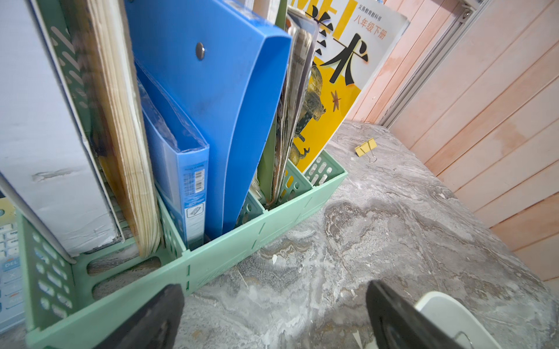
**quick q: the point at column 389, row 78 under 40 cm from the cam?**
No

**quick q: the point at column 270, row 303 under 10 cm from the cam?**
No

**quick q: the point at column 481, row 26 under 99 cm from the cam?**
Yes

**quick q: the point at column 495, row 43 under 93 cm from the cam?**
Yes

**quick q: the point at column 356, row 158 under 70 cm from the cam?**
Yes

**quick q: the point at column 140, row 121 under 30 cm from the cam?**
Yes

